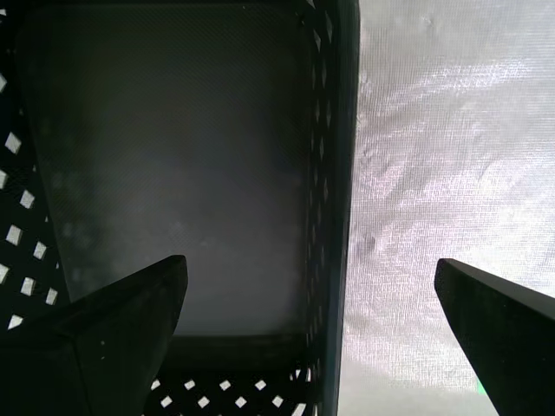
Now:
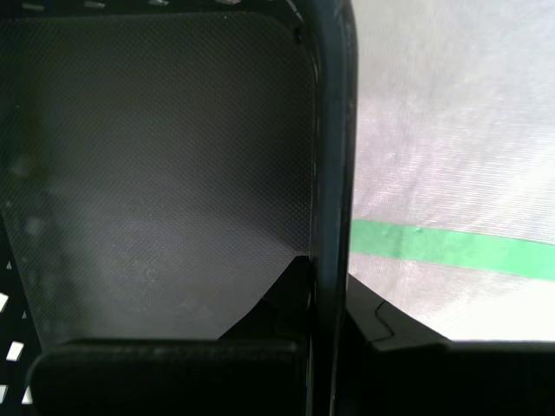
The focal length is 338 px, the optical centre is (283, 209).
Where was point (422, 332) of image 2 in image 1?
on the gripper
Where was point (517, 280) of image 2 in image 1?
out of view
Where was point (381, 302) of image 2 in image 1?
on the gripper
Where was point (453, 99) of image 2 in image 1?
out of view
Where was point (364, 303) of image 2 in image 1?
on the gripper
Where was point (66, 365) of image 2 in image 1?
on the gripper
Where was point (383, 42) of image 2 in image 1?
out of view
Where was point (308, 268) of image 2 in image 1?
on the gripper
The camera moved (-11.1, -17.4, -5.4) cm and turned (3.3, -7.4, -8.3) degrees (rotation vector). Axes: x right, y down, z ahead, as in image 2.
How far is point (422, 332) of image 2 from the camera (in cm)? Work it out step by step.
Match in image 1: it moves with the camera, so can't triangulate
Depth ≈ 6.0 cm
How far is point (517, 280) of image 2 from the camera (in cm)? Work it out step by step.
Match in image 1: out of view, so can't triangulate
Depth ≈ 17.1 cm
